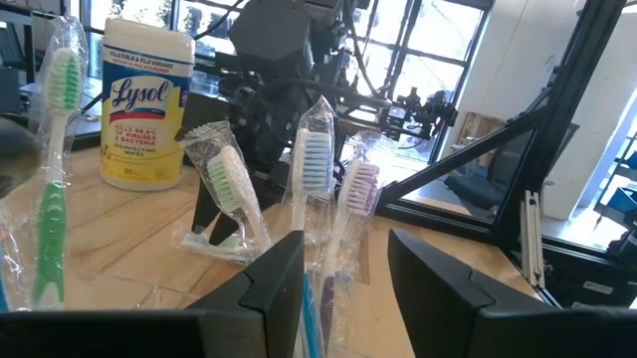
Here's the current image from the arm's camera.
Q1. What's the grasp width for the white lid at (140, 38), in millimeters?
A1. 33

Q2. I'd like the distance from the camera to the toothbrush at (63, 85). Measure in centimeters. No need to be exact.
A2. 15

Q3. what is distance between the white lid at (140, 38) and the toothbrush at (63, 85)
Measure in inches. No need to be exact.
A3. 11

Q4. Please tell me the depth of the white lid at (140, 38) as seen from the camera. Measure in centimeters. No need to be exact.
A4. 38

